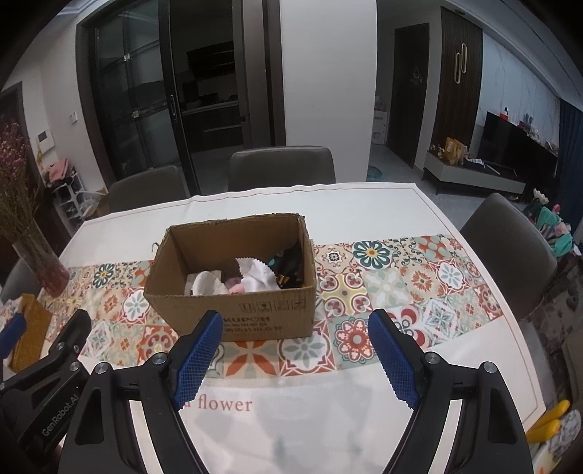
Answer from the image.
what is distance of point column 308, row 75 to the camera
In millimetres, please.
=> 1065
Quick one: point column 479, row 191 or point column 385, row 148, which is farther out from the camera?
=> point column 385, row 148
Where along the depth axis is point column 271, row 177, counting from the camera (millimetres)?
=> 758
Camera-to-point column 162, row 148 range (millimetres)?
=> 1406
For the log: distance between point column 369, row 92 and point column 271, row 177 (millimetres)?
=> 1038
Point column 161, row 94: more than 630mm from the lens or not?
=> Yep.
